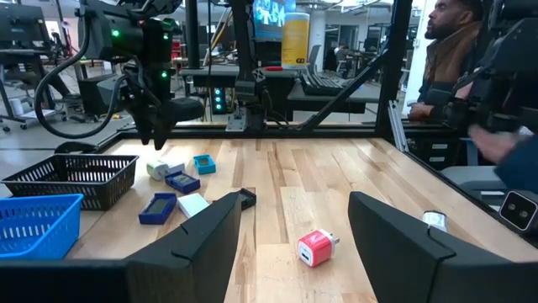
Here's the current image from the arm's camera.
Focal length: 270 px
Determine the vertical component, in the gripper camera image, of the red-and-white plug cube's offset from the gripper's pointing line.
In end-effector coordinates, the vertical delta from the gripper's pointing axis to the red-and-white plug cube is 5.8 in down.

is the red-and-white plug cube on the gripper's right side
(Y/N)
Y

